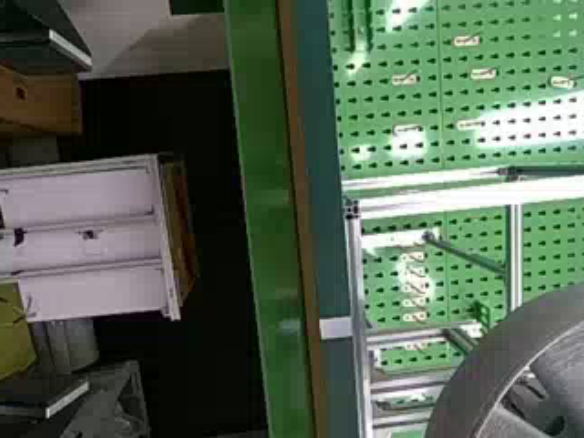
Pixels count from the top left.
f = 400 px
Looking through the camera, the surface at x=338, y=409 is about 36 cm away.
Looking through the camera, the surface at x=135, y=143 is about 121 cm away.
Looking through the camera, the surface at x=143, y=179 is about 82 cm away.
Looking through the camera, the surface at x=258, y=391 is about 136 cm away.
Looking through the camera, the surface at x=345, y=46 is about 118 cm away.
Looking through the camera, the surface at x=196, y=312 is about 129 cm away.
